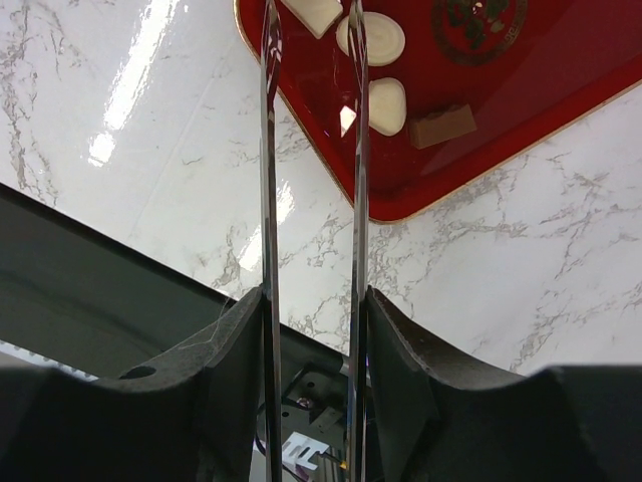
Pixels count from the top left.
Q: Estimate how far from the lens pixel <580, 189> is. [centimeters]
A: About 27.4 centimeters
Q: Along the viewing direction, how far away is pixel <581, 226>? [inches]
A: About 11.3 inches
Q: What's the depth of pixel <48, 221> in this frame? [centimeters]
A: About 26.0 centimeters
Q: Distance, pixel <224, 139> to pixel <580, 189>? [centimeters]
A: About 24.7 centimeters
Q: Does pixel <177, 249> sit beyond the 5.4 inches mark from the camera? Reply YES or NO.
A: YES
